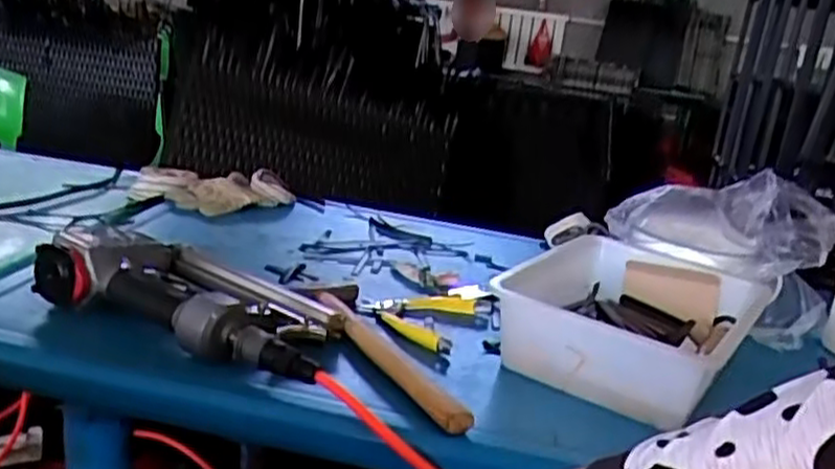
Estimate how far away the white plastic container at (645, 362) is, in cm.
74.4
